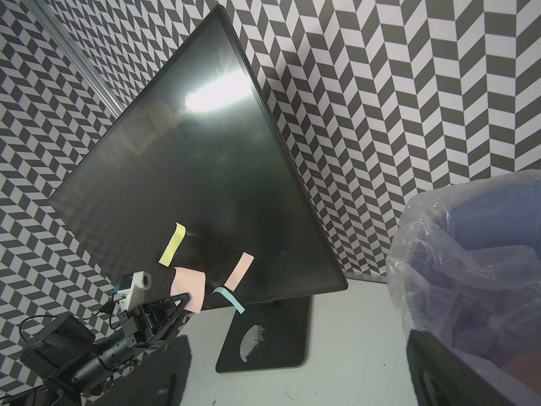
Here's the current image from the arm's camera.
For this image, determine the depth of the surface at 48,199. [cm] Roughly 61.0 centimeters.
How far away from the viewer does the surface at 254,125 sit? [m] Roughly 0.271 meters.
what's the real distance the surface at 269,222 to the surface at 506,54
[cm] Roughly 33.3 centimeters.
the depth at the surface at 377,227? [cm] Roughly 49.0 centimeters.
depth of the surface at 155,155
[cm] Roughly 35.0 centimeters.
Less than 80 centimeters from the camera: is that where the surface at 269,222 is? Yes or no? Yes.
